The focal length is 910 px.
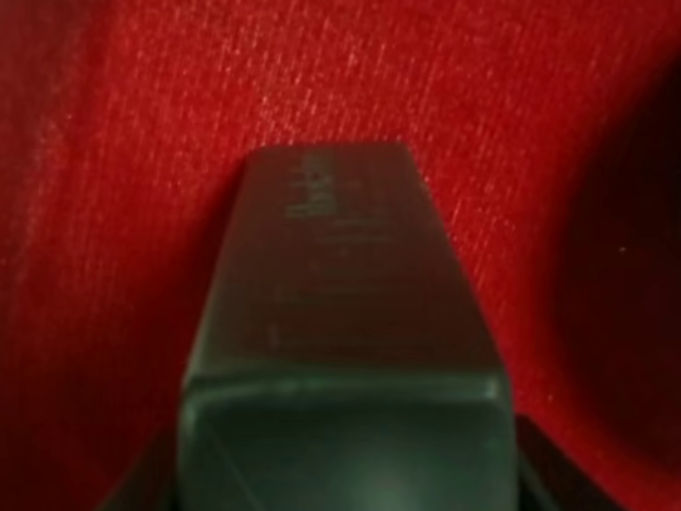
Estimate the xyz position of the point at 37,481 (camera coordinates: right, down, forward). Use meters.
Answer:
(-0.070, 0.052, 0.211)

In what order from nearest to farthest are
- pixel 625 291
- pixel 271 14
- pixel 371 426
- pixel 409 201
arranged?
pixel 371 426 < pixel 409 201 < pixel 271 14 < pixel 625 291

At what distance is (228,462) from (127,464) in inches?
5.00

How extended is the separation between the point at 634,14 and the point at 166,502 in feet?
0.432

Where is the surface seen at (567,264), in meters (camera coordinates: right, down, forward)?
(0.049, 0.002, 0.196)

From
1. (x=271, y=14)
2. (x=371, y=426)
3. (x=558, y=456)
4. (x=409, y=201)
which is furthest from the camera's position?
(x=271, y=14)

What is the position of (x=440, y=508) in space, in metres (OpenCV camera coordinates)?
(0.010, 0.026, 0.093)

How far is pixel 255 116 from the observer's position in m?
0.184

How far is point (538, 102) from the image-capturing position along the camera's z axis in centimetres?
18.3

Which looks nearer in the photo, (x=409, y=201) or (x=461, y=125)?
(x=409, y=201)

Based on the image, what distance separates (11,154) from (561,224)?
11.8cm

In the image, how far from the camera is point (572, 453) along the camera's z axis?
212 millimetres

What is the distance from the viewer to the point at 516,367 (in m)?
0.204

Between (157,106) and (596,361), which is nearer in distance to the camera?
(157,106)

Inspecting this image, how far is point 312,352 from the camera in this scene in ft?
0.315

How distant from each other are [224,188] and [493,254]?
0.059 m

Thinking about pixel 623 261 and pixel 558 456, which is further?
pixel 623 261

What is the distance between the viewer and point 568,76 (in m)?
0.182

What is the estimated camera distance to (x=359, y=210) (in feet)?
0.470

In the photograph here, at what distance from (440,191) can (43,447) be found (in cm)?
10.7

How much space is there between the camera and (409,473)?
92mm

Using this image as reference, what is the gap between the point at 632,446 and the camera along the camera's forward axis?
0.694ft
